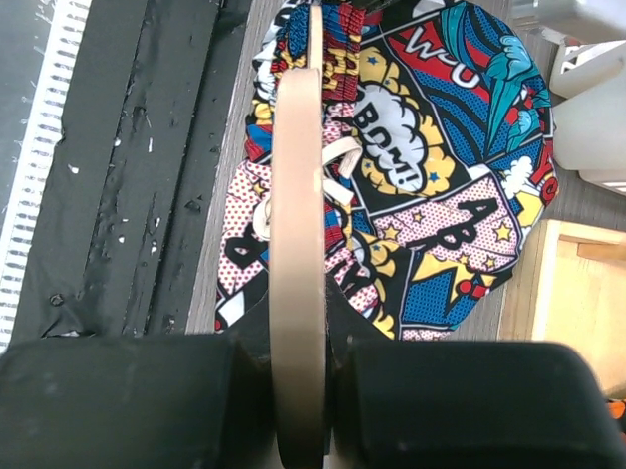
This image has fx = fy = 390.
By my estimate, the surface at 278,317 is 6 cm from the camera.
From where the picture was taken, the surface at 302,359 is about 6 cm away.
The z-distance from the camera to the surface at 454,230 is 38 cm.
The depth at the surface at 287,389 is 7 cm.
Out of the surface at 594,70 and the surface at 282,147, closest to the camera is the surface at 282,147.
As the crow flies, the surface at 282,147 to the surface at 287,389 is 4 cm.
